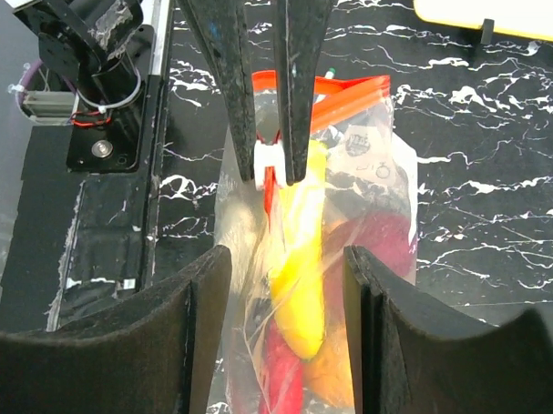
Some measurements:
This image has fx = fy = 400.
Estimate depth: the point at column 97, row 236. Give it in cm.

around 39 cm

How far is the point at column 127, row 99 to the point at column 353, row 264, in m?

around 0.38 m

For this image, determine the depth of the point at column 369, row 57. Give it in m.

around 0.48 m

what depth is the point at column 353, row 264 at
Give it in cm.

around 12 cm

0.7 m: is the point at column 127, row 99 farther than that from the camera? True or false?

false

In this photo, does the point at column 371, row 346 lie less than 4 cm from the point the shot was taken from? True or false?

false

